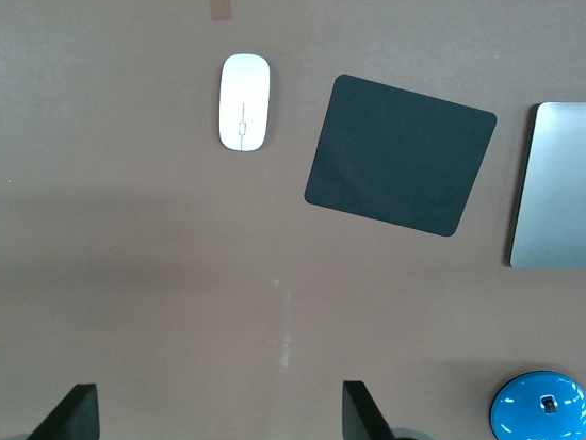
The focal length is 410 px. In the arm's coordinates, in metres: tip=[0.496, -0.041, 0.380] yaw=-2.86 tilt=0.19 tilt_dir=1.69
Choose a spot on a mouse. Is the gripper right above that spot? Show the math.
Mouse: at (246, 74)
Going straight down, the gripper lands at: (249, 198)
Offset right in the picture ≈ 0.001 m
Offset up in the picture ≈ 0.152 m
Picture right, in the arm's axes = (cos(yaw), sin(yaw)) = (cos(-2.86), sin(-2.86)) = (-0.961, -0.278)
Picture up, in the arm's axes = (-sin(yaw), cos(yaw)) = (0.278, -0.961)
Move = offset right × picture right + offset up × picture up = 0.001 × (-0.961, -0.278) + 0.152 × (0.278, -0.961) = (0.041, -0.146) m
Goal = tip + move = (0.496, -0.041) + (0.041, -0.146) = (0.537, -0.187) m
Distance to move = √(0.041² + (-0.146)²) = 0.152 m
Lined up (within 0.02 m)? 0.152 ≥ 0.02, so no
